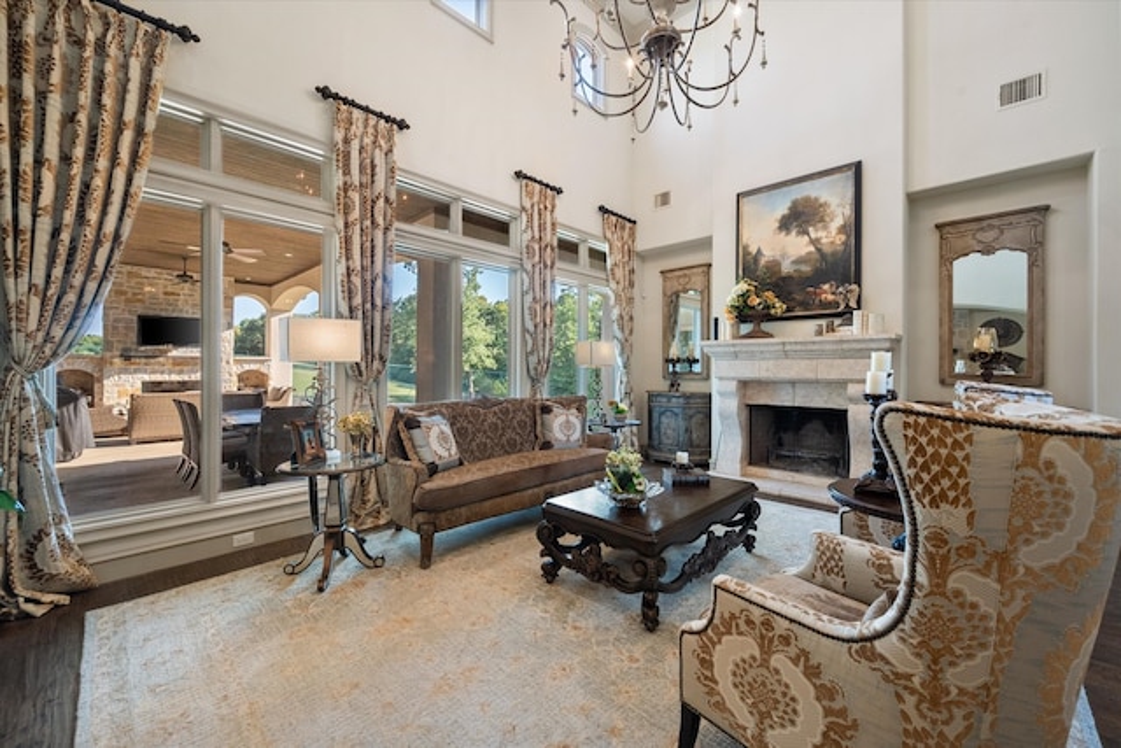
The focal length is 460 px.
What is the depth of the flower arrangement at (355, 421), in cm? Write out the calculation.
Edges: (337, 422), (373, 422)
Physical size ≈ 23.5 cm
Size in the image = 373 − 337 = 36 px
Distance = focal length × physical size ÷ size in the image = 460 × 23.5 ÷ 36 = 300.3 cm
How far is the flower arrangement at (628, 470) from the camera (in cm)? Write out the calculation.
Edges: (624, 445), (624, 494)
Physical size ≈ 29.2 cm
Size in the image = 494 − 445 = 49 px
Distance = focal length × physical size ÷ size in the image = 460 × 29.2 ÷ 49 = 274.1 cm
